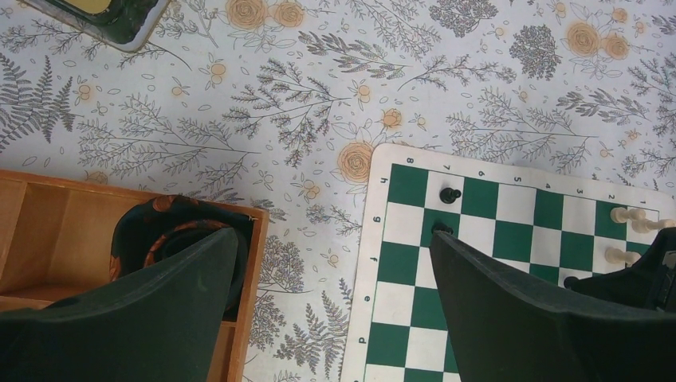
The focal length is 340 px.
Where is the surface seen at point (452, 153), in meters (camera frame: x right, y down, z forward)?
(0.112, -0.041, 0.339)

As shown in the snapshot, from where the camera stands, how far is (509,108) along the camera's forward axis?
0.352 metres

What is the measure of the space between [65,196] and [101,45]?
139 mm

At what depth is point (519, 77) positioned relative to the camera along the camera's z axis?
1.171 feet

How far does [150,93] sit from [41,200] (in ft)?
0.400

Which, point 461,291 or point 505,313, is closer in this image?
point 505,313

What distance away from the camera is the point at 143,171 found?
30.2cm

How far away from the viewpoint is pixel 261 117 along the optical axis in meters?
0.319

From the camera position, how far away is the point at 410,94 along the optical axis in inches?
13.37

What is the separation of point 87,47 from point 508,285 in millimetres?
382

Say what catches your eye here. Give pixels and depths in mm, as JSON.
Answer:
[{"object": "orange tray", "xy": [48, 231], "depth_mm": 272}, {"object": "floral table", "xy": [303, 95], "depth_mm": 326}]

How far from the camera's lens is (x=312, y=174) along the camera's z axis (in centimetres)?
31.9

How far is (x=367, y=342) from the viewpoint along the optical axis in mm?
309

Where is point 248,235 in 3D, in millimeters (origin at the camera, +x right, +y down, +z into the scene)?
(-68, 31, 257)

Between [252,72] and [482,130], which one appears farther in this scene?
[482,130]

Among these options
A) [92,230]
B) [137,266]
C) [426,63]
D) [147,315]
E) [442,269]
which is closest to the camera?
[147,315]

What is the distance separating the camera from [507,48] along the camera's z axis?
359mm

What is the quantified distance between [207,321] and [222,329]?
0.658 feet
